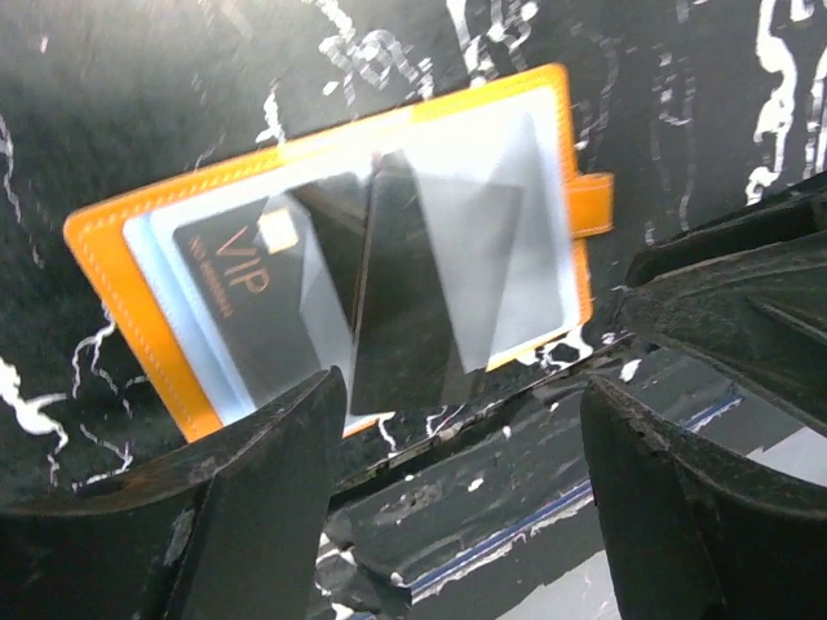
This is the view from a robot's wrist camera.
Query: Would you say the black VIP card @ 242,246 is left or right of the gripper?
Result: Left.
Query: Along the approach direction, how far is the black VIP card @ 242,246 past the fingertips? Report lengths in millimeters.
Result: Approximately 33mm.
